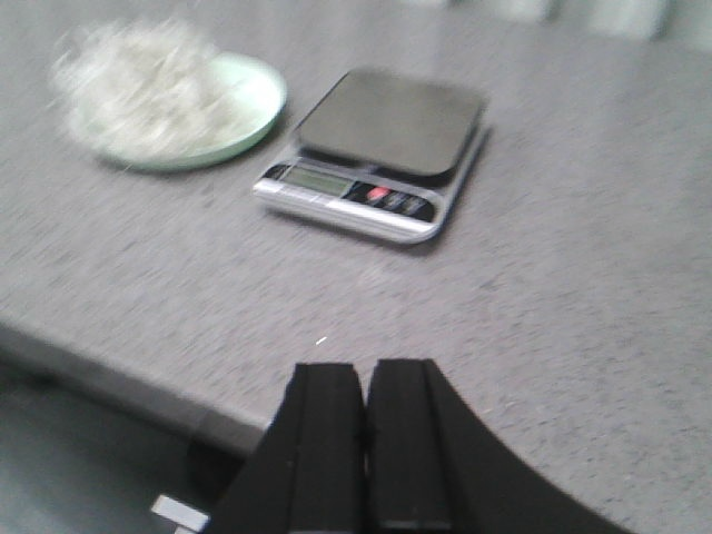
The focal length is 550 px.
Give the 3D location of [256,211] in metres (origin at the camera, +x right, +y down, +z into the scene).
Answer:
(-0.075, -0.033, 0.429)

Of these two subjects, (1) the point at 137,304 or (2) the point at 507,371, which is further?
(1) the point at 137,304

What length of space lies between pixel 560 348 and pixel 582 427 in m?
0.053

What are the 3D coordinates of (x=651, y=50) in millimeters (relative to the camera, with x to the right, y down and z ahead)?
(357, -243, 660)

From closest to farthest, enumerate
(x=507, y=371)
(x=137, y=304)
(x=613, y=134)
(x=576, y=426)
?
1. (x=576, y=426)
2. (x=507, y=371)
3. (x=137, y=304)
4. (x=613, y=134)

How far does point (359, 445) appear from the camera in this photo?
89 mm

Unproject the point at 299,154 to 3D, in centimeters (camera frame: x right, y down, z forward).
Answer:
(-4.3, -8.1, 44.6)

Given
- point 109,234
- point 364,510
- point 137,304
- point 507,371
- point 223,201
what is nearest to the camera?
point 364,510

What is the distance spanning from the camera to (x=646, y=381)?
0.323 m

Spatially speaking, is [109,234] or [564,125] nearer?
[109,234]

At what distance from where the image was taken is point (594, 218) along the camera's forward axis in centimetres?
43.0

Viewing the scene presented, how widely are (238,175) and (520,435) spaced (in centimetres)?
30.1

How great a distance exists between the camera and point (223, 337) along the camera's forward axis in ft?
1.115

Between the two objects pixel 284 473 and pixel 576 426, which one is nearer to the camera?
pixel 284 473

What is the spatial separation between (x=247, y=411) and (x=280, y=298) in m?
0.083

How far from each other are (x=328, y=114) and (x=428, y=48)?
0.833 ft

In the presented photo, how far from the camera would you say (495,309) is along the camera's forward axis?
1.181 feet

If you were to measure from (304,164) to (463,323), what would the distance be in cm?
18.1

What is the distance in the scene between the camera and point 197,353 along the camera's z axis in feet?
1.087

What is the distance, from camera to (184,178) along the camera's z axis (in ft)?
1.510

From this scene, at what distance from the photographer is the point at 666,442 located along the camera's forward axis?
0.966 feet

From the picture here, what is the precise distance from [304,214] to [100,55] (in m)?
0.228

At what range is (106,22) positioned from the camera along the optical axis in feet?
2.246
